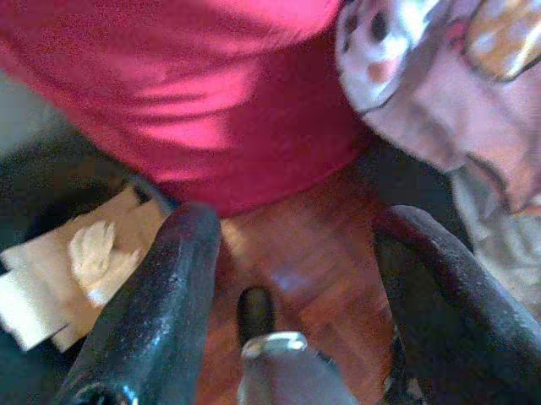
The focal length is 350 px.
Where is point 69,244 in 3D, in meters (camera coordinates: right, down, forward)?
(-0.298, 0.065, 0.510)

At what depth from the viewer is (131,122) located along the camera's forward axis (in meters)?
0.279

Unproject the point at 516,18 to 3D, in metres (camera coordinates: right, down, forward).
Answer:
(0.184, -0.135, 0.250)

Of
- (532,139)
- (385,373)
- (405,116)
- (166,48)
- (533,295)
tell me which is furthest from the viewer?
(385,373)

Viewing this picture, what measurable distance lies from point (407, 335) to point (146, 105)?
23.1 cm

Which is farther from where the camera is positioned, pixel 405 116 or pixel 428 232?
pixel 405 116

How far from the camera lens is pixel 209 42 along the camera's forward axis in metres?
0.197

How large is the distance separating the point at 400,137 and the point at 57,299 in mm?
507

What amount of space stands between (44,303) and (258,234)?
0.359m

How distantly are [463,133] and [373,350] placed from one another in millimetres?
479

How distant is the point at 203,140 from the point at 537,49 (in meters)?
0.286

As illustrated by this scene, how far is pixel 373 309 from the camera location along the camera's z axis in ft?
2.149

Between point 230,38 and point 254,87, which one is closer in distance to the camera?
point 230,38

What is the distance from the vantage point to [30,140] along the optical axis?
0.390 meters

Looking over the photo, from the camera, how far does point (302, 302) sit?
65.3 cm

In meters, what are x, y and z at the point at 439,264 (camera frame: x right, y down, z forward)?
(0.035, 0.013, 0.069)

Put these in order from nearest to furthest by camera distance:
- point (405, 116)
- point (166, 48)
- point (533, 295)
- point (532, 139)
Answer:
point (166, 48)
point (532, 139)
point (405, 116)
point (533, 295)

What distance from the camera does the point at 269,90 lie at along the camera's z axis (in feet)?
1.046

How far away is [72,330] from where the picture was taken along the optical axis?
19.23 inches

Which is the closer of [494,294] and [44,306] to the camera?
[494,294]

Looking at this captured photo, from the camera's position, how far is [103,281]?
51.5cm

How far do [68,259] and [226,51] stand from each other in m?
0.437

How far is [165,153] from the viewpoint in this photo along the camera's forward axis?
13.67 inches
